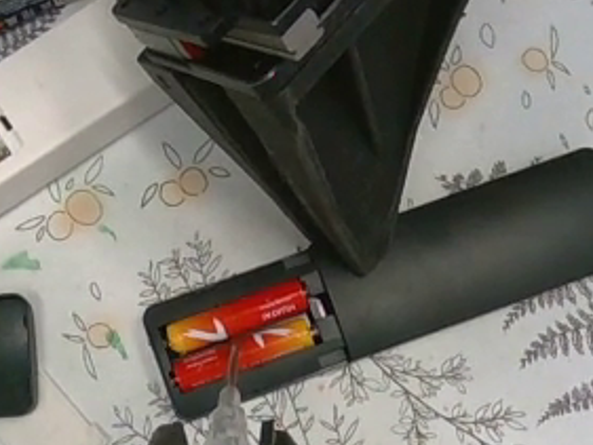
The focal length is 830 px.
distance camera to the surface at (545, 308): 264 mm.
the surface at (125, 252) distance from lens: 267 mm.
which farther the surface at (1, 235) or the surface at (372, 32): The surface at (1, 235).
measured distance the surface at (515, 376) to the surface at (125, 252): 129 mm.
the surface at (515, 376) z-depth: 258 mm.
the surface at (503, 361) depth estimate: 259 mm.
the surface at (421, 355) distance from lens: 259 mm.
